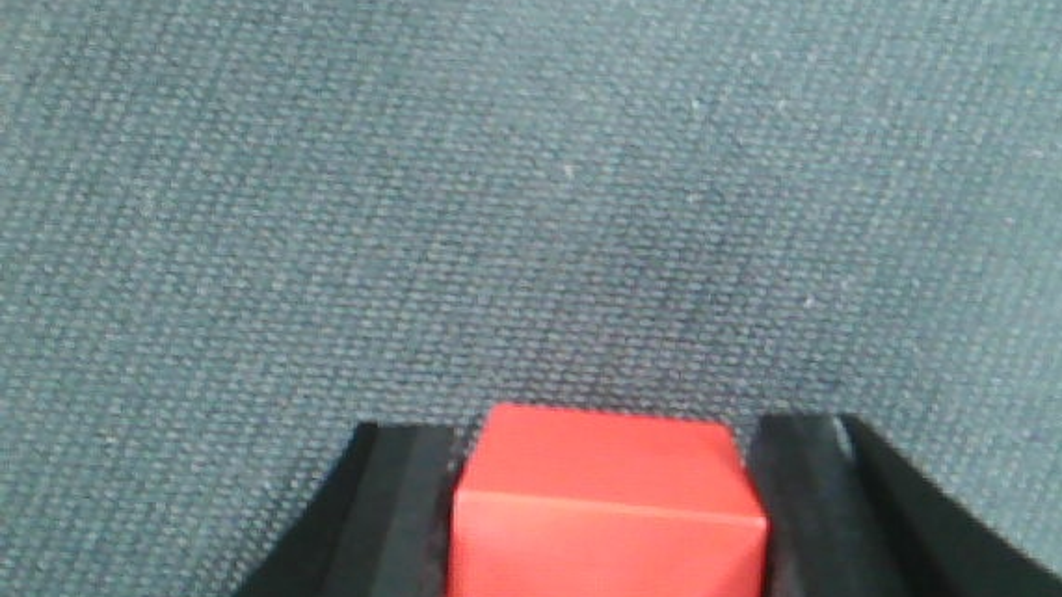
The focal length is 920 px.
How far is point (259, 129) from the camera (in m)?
0.14
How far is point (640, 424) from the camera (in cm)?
12.0
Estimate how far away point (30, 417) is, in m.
0.13
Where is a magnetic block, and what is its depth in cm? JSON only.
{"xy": [609, 532], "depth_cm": 9.4}
